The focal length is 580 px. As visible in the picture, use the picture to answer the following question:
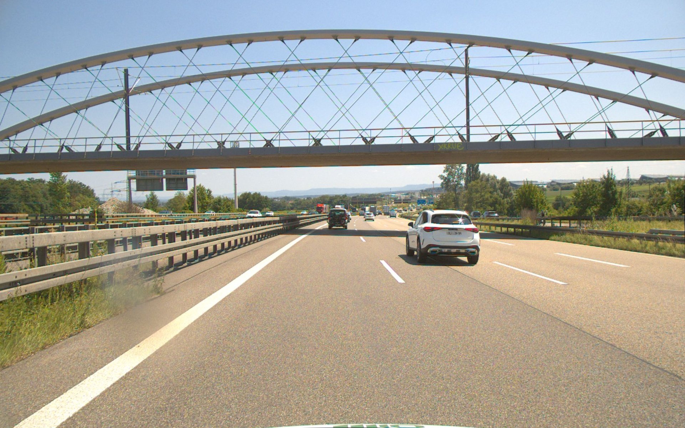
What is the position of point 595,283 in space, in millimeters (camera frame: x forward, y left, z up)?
(13107, -5634, -1572)

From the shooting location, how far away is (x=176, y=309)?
29.2ft

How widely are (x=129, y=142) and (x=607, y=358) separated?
50970 mm

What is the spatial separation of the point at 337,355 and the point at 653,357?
343cm

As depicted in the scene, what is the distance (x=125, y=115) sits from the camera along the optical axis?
51351 millimetres

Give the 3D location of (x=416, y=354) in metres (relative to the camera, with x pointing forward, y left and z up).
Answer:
(6.24, -0.75, -1.49)

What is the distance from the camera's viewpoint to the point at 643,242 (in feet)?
85.4

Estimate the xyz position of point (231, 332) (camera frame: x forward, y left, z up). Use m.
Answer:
(7.30, 1.48, -1.48)

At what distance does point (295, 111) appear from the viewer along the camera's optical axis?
141ft

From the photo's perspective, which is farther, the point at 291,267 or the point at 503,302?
the point at 291,267

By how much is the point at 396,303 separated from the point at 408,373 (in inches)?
173

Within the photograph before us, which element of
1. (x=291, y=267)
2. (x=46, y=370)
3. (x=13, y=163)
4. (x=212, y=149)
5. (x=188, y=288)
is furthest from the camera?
(x=13, y=163)

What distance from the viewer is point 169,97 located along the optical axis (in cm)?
4488

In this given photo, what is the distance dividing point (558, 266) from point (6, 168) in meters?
50.4

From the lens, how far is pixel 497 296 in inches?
428

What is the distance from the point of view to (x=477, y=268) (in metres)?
16.4

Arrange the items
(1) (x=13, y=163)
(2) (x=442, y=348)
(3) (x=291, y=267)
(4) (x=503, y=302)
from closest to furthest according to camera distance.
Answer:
1. (2) (x=442, y=348)
2. (4) (x=503, y=302)
3. (3) (x=291, y=267)
4. (1) (x=13, y=163)

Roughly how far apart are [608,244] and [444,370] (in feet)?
86.0

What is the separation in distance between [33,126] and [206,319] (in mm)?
58624

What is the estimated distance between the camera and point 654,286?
1255 centimetres

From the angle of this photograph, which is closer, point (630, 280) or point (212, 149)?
point (630, 280)

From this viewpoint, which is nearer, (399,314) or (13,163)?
(399,314)

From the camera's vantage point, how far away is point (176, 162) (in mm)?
47517
